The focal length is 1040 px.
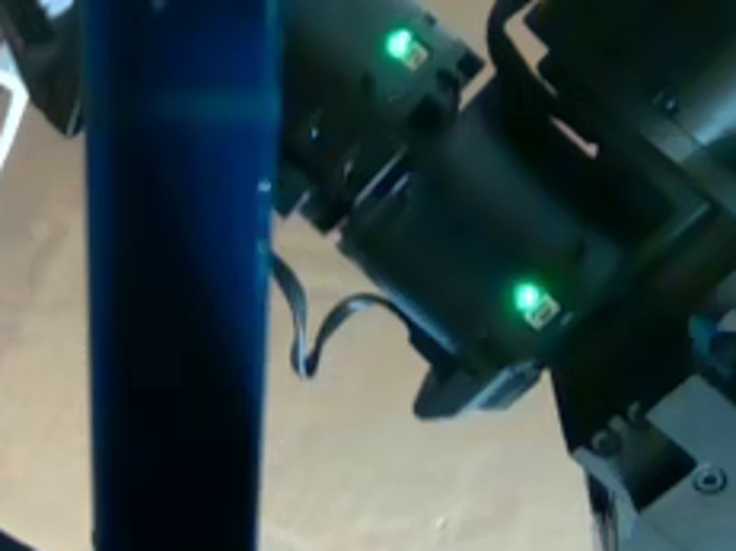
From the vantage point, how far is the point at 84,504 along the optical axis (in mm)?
943

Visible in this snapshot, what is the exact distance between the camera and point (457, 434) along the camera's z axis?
3.097 feet

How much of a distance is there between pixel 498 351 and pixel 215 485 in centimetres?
17.4

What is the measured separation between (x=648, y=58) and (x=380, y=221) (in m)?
0.062

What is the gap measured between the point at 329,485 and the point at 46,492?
0.265 m

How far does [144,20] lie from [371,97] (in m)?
0.176

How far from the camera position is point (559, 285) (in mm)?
230

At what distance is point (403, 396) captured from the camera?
0.940 metres

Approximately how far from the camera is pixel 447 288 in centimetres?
23.0

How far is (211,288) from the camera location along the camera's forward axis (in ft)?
0.190

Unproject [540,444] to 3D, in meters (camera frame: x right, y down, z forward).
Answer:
(0.144, 0.147, 0.944)

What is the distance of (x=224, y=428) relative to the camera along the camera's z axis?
6.1 cm

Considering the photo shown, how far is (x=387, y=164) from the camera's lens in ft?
0.747

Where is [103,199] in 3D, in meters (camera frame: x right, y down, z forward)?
(-0.015, -0.004, 0.056)

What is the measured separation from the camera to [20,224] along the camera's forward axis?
718 mm

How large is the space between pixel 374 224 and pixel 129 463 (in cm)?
17.2

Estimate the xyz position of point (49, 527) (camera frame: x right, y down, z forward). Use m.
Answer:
(-0.301, 0.238, 0.947)

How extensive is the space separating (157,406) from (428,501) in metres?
0.914
